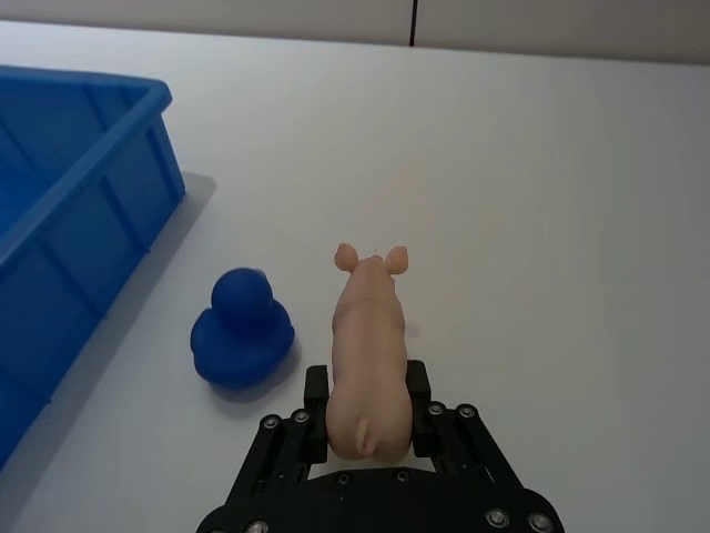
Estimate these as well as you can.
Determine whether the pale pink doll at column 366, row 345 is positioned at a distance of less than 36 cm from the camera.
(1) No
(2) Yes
(2)
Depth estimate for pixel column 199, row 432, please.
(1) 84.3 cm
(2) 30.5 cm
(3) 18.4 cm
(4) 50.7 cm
(3)
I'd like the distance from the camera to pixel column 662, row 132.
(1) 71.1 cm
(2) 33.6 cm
(2)
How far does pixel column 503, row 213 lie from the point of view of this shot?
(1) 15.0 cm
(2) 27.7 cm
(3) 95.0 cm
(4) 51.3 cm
(2)
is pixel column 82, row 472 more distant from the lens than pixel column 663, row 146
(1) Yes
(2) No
(2)
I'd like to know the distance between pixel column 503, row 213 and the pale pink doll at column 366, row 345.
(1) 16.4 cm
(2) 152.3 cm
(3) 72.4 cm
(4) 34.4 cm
(1)
